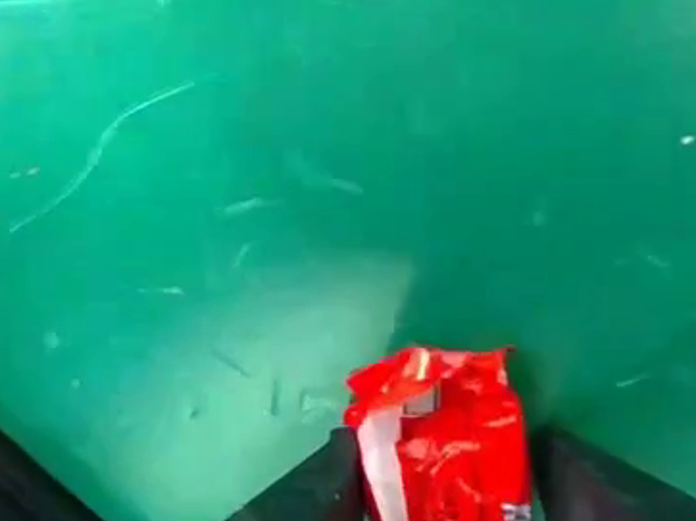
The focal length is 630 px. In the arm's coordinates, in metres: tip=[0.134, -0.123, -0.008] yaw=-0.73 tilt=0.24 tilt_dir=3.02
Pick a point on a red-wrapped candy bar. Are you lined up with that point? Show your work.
Red-wrapped candy bar: at (435, 414)
Spot straight below the gripper: (457, 454)
Error right in the image ≈ -0.003 m
Error up in the image ≈ 0.014 m
Image right, in the arm's axes = (cos(yaw), sin(yaw)) = (cos(-0.73), sin(-0.73)) = (0.745, -0.667)
Image up, in the arm's axes = (-sin(yaw), cos(yaw)) = (0.667, 0.745)
Move = error right * image right + error up * image up = -0.003 * (0.745, -0.667) + 0.014 * (0.667, 0.745) = (0.007, 0.012) m
Target = tip + move = (0.134, -0.123) + (0.007, 0.012) = (0.141, -0.111) m
Length of the move = sqrt(0.007^2 + 0.012^2) = 0.014 m
Lined up (within 0.02 m)? 0.014 < 0.02, so yes
